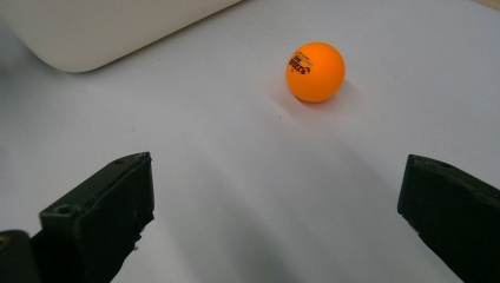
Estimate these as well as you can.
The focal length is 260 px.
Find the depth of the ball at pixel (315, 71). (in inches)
6.4

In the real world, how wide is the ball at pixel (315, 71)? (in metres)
0.038

